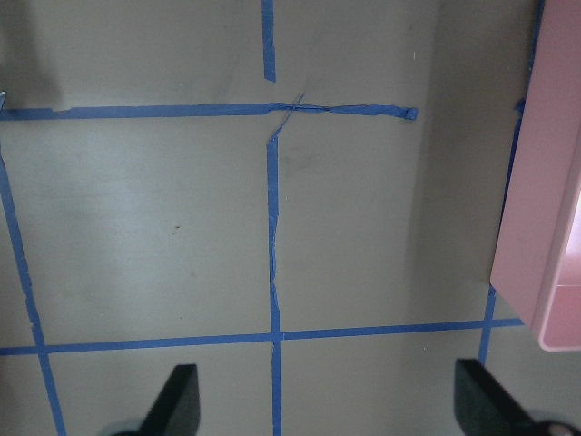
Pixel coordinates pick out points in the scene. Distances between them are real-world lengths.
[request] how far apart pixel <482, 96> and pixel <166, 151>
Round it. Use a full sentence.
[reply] Pixel <166, 151> lies at a distance from pixel <482, 96> of about 12 inches.
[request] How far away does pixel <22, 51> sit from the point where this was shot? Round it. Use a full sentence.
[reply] Pixel <22, 51> is at a depth of 14 inches.
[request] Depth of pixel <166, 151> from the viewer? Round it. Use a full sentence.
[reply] By my estimate, pixel <166, 151> is 15 inches from the camera.
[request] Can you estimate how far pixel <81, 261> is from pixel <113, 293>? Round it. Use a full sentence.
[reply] The real-world distance between pixel <113, 293> and pixel <81, 261> is approximately 2 inches.
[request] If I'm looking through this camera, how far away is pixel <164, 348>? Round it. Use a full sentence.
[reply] The estimated depth of pixel <164, 348> from the camera is 17 inches.
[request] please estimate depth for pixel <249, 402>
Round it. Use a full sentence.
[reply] The scene depth at pixel <249, 402> is 19 inches.
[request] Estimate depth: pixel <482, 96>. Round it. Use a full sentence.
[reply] The scene depth at pixel <482, 96> is 15 inches.
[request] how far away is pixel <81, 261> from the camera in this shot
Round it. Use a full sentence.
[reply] Pixel <81, 261> sits 16 inches from the camera.
